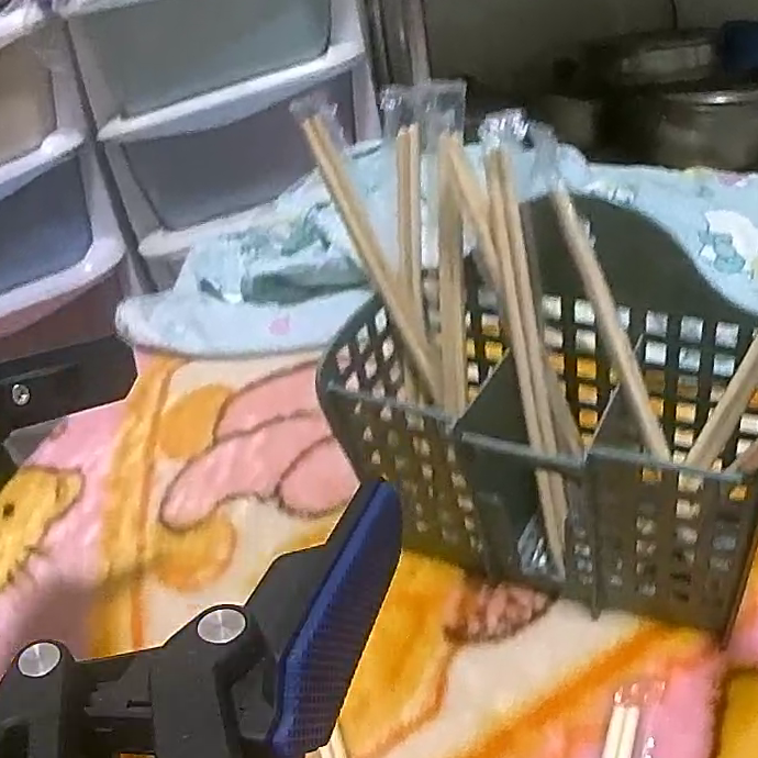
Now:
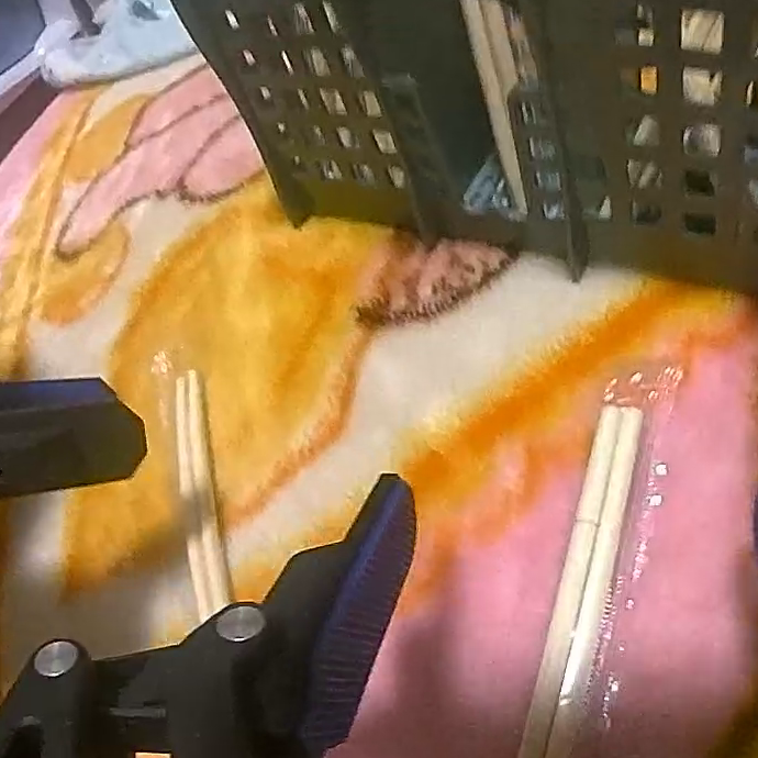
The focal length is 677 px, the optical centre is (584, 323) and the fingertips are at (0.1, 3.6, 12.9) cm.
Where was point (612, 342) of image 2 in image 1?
[619, 662]
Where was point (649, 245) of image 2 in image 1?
[646, 602]
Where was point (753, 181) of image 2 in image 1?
[715, 559]
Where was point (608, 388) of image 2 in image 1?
[617, 692]
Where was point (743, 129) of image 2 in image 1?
[713, 529]
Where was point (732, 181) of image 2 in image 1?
[702, 558]
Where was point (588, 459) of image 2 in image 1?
[605, 735]
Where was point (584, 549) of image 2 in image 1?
out of view
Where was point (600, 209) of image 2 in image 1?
[615, 579]
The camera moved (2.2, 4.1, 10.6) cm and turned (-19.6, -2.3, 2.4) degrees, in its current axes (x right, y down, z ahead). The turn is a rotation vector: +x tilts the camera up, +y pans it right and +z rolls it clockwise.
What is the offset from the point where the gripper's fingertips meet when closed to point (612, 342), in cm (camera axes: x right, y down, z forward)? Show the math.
Same point in image 1: (619, 662)
Lens distortion: too large to triangulate
Depth by eye ≈ 18.2 cm
Right of the camera = (x − centre x) × depth ÷ focal length = (612 − 584) × 18.2 ÷ 677 = 0.8 cm
Down from the camera = (y − centre y) × depth ÷ focal length = (342 − 323) × 18.2 ÷ 677 = 0.5 cm
From the fingertips = (right, down, depth) − fingertips = (0.8, 0.5, 18.2) − (0.1, 3.6, 12.9) = (0.7, -3.1, 5.3) cm
Is that point where the fingertips would close? no
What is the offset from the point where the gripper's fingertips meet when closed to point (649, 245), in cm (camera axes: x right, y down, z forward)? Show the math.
Same point in image 1: (646, 602)
Lens distortion: too large to triangulate
Depth by eye ≈ 18.4 cm
Right of the camera = (x − centre x) × depth ÷ focal length = (649 − 584) × 18.4 ÷ 677 = 1.8 cm
Down from the camera = (y − centre y) × depth ÷ focal length = (245 − 323) × 18.4 ÷ 677 = -2.1 cm
From the fingertips = (right, down, depth) − fingertips = (1.8, -2.1, 18.4) − (0.1, 3.6, 12.9) = (1.7, -5.7, 5.5) cm
Is that point where the fingertips would close? no
